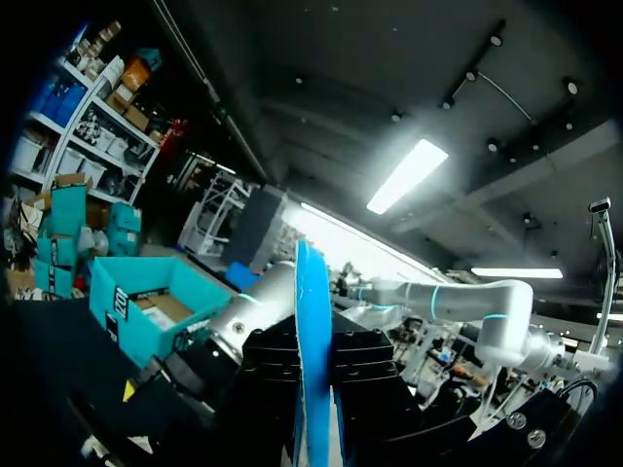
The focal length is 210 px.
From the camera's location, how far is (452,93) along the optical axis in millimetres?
1281

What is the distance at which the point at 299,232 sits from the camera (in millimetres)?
4934

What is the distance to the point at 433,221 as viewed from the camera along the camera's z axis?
353.7cm

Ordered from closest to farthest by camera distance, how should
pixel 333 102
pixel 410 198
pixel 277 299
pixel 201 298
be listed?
pixel 277 299
pixel 201 298
pixel 333 102
pixel 410 198

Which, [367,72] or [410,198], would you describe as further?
[410,198]

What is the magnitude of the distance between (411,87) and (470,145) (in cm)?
93.4

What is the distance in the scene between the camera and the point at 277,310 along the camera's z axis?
29.5 cm

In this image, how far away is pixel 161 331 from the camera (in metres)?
0.275

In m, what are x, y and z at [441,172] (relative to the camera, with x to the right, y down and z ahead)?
(1.714, -0.931, 2.382)

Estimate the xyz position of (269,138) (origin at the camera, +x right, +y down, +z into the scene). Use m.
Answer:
(-1.004, -2.076, 3.783)

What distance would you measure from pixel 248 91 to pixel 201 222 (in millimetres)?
2568

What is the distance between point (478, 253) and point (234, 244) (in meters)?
4.556

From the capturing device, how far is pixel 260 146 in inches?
144.67

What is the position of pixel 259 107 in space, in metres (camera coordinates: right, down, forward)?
(-1.051, -2.370, 3.028)

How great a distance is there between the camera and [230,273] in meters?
1.432

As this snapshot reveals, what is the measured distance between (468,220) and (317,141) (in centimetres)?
297.5

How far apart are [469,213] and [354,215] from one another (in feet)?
9.040

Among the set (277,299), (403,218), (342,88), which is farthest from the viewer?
(403,218)

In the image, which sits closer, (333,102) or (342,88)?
(342,88)

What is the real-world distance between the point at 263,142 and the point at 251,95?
1130mm

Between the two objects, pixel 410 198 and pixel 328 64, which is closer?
pixel 328 64

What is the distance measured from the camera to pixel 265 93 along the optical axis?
2.629 metres

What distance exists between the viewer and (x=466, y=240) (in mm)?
3334
